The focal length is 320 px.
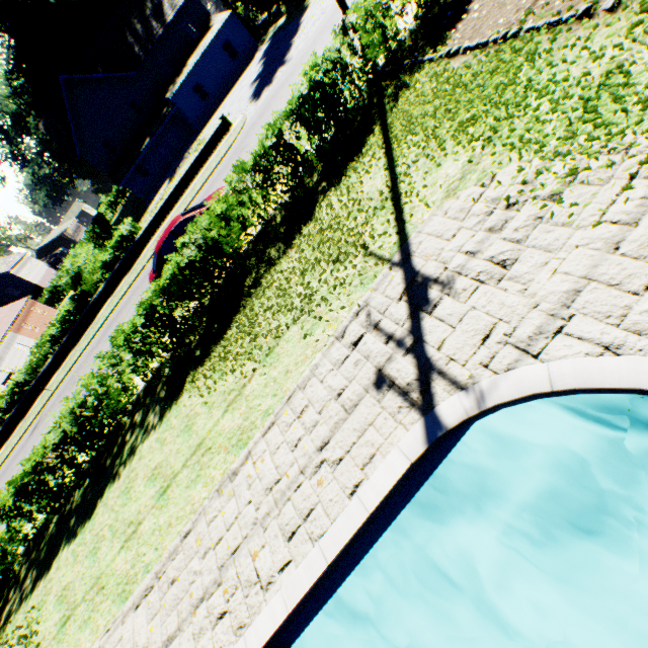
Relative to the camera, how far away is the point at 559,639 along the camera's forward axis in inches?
179

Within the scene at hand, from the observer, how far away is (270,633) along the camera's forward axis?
4.18 meters

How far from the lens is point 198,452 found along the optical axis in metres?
7.18

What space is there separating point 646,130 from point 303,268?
19.6 feet

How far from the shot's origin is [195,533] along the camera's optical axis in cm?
603

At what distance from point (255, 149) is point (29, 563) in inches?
586

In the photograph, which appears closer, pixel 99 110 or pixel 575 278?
pixel 575 278

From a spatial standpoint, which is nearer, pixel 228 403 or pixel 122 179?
pixel 228 403

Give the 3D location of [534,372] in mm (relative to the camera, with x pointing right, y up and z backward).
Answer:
(2319, -531, -3576)

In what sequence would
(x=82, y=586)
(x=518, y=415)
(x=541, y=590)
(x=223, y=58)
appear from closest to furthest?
(x=518, y=415), (x=541, y=590), (x=82, y=586), (x=223, y=58)

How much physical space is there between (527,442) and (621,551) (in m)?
1.74

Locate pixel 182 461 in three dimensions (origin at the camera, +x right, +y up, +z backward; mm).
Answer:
(-3242, -3149, -7438)

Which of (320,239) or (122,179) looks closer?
(320,239)

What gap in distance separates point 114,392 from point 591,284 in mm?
11104

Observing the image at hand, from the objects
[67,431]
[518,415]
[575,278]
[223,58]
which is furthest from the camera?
[223,58]

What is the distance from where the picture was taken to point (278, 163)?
32.2 ft

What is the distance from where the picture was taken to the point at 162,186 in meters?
32.8

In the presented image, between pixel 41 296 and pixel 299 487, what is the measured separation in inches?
2462

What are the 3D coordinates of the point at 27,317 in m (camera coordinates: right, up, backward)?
(-37.31, 0.83, -40.81)

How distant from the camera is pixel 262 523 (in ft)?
16.8

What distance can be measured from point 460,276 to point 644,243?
76.9 inches

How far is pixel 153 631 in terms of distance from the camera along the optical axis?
5.60 metres

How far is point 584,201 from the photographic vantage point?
4113 millimetres
